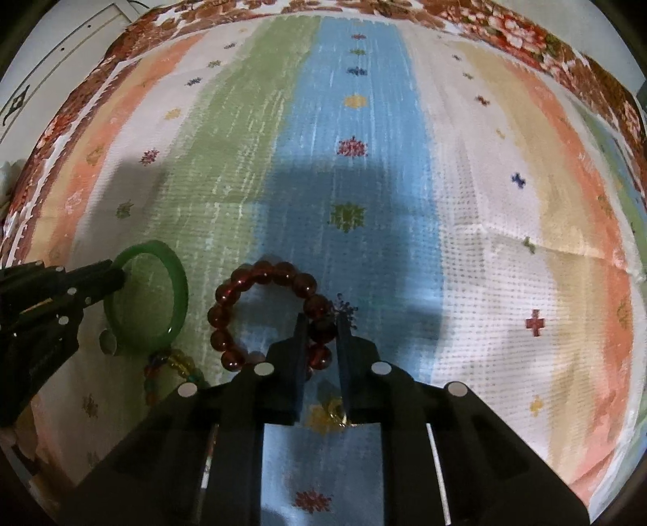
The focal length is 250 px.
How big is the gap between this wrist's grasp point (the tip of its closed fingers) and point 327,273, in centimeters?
3.2

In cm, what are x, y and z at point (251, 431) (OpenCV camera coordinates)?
(-1.7, 4.1, 4.8)

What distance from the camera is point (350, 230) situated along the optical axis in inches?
5.75

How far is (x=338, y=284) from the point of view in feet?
0.45

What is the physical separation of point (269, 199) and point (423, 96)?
0.18 metres

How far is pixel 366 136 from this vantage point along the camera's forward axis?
16.9 centimetres

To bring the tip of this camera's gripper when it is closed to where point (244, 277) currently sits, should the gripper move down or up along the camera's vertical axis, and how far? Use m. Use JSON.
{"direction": "up", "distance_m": 0.028}

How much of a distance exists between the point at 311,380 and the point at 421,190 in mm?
137

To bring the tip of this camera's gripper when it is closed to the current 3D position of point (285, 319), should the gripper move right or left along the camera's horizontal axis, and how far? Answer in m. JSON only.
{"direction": "left", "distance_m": 0.022}

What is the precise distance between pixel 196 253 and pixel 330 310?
0.304 feet

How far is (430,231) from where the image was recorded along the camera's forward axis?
0.470 feet

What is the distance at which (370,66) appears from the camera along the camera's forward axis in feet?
0.67

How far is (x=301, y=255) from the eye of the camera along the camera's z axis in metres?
0.14

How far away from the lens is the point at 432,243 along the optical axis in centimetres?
14.1

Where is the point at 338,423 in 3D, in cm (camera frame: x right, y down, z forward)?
(0.8, 8.8, 11.4)

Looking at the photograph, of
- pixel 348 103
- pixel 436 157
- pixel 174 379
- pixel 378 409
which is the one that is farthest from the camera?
pixel 348 103

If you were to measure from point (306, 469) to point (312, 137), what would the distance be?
221 millimetres

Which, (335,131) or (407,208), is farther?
(335,131)

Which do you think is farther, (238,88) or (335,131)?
(238,88)

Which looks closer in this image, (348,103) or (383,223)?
(383,223)

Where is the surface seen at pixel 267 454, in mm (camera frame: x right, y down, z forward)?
(-32, 110, 108)

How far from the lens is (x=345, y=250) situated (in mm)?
143

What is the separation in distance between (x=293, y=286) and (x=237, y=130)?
0.14 meters

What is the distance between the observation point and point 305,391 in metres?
0.12

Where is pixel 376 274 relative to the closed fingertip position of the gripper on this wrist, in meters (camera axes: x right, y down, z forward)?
(0.029, -0.029, 0.008)

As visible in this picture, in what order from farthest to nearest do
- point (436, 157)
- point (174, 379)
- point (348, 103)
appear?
point (348, 103), point (436, 157), point (174, 379)

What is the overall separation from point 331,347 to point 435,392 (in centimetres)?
6.9
